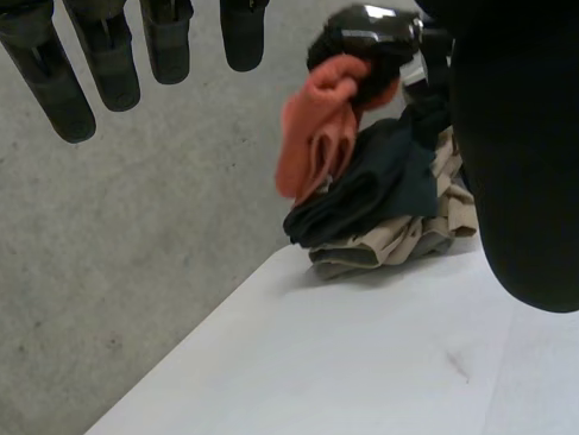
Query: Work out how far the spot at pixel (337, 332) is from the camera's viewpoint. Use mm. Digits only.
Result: 564
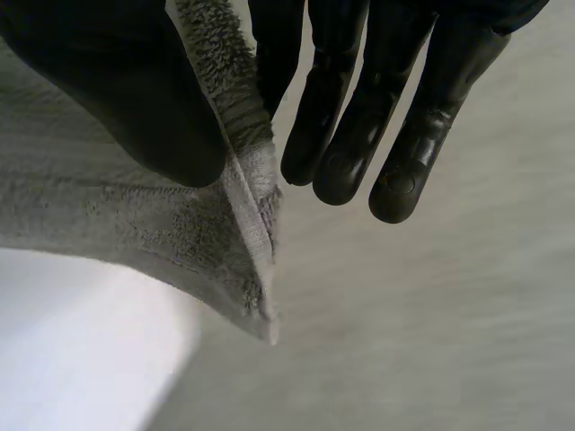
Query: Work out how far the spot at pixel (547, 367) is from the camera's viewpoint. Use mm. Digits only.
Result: 598
